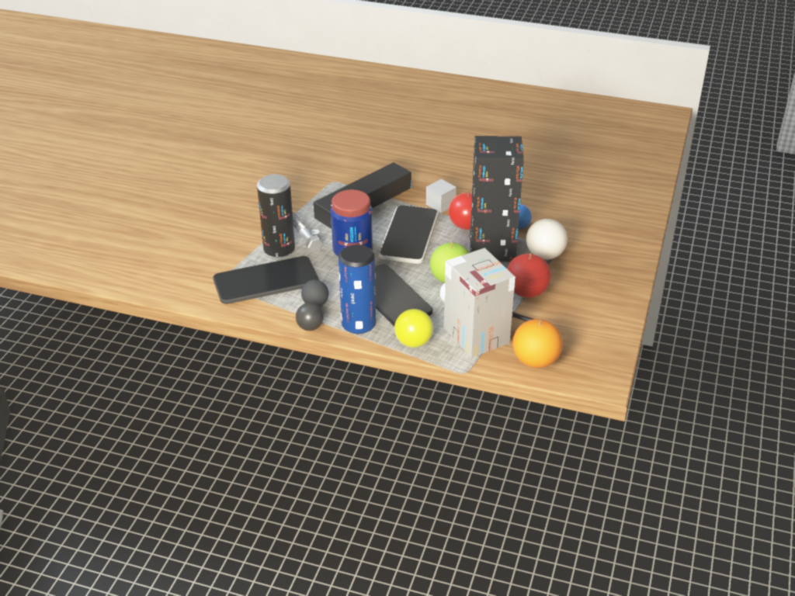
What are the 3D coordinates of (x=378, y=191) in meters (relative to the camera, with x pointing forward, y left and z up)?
(1.882, 0.033, 0.186)

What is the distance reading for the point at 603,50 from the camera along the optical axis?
85.14 inches

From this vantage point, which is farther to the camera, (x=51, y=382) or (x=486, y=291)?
(x=51, y=382)

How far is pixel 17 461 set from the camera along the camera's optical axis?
7.511 feet

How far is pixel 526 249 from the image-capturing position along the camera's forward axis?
5.893 ft

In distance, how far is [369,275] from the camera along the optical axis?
156.3 cm

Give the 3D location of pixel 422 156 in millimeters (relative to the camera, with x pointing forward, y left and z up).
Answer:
(2034, -48, 267)

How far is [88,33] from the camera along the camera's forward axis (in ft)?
8.067

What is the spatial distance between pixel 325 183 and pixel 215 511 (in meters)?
0.718

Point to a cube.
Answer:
[440, 195]

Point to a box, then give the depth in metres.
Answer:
[496, 195], 1.688 metres

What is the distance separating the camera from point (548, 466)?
227.4 centimetres

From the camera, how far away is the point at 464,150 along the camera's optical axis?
2051 millimetres

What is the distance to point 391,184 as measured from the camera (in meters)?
1.899

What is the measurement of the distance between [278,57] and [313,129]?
32.7 cm

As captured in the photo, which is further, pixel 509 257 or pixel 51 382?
pixel 51 382

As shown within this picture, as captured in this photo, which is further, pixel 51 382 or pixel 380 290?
pixel 51 382

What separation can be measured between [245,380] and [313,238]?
2.590ft

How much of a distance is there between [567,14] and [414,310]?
2767mm
